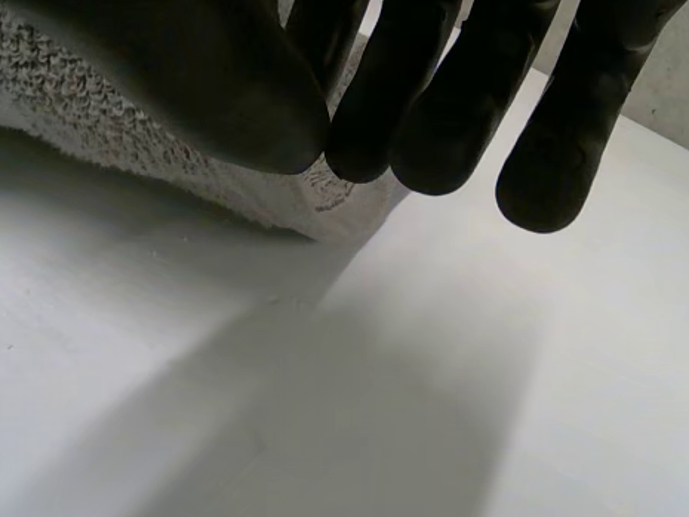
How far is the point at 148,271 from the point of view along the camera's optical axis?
0.18m

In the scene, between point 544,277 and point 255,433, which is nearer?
point 255,433

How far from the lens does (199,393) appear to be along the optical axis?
0.521 ft

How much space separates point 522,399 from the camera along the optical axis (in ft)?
0.65

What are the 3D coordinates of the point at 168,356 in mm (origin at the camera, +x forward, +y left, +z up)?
(164, 49, -27)

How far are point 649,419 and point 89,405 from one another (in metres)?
0.19

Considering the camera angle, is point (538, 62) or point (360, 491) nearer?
point (360, 491)

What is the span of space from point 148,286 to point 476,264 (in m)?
0.14

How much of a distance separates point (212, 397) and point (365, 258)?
9.3cm

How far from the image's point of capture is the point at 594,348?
0.24 metres

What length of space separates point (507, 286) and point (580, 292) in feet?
0.14

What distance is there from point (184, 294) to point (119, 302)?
0.02m

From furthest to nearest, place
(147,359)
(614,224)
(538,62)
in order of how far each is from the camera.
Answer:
1. (538,62)
2. (614,224)
3. (147,359)

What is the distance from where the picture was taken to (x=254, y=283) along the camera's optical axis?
0.20 metres

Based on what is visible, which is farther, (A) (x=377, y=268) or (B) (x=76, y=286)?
(A) (x=377, y=268)

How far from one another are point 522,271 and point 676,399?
0.258 feet

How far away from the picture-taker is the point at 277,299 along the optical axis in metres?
0.20

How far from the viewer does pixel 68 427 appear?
14.1 centimetres

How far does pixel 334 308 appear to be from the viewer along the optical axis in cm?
20.3

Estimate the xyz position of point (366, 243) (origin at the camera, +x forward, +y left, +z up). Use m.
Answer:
(0.239, -0.009, 0.006)

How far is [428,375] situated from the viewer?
0.633 feet

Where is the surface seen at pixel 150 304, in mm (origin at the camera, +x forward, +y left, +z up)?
(175, 58, -14)

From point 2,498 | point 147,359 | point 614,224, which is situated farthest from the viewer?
point 614,224
